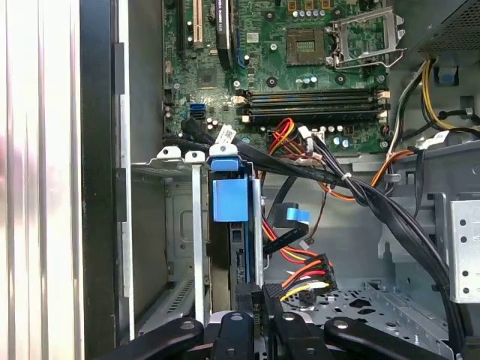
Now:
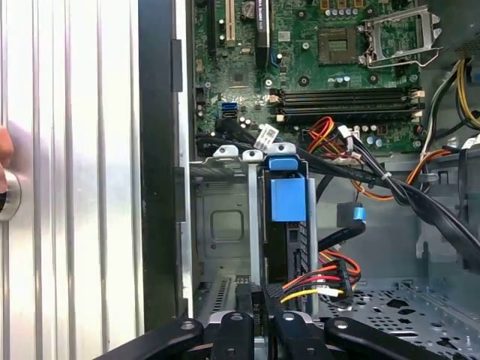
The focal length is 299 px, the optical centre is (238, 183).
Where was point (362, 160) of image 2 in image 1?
[323, 160]
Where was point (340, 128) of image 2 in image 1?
[300, 129]
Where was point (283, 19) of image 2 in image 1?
[251, 21]
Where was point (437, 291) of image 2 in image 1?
[402, 291]
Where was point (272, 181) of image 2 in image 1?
[214, 181]
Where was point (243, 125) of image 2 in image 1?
[210, 126]
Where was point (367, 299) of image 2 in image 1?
[332, 299]
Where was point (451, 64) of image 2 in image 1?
[418, 64]
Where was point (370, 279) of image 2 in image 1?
[341, 279]
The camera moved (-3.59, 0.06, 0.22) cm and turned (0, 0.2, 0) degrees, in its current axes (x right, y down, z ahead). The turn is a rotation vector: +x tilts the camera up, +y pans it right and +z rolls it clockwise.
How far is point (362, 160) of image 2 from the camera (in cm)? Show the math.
In image 1: (323, 160)
Lens distortion: small
With the camera's turn undone = (323, 160) rotated by (0, -0.2, 0) degrees = (322, 160)
Disparity in x = 322 - 362 = -40 px
Pixels from centre = 322 - 238 = 84 px
Depth = (focal length * move right - pixels from centre * move ahead) / disparity = (299 * (-3.59) - 84 * 0.22) / (-40) = (-1073.41 - 18.48) / (-40) = -1091.89 / (-40) = 27.3 cm
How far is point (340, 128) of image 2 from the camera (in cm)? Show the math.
In image 1: (300, 129)
Lens distortion: small
With the camera's turn undone = (300, 129) rotated by (0, -0.2, 0) degrees = (299, 129)
Disparity in x = 299 - 340 = -41 px
Pixels from centre = 299 - 238 = 61 px
Depth = (focal length * move right - pixels from centre * move ahead) / disparity = (299 * (-3.59) - 61 * 0.22) / (-41) = (-1073.41 - 13.42) / (-41) = -1086.83 / (-41) = 26.5 cm
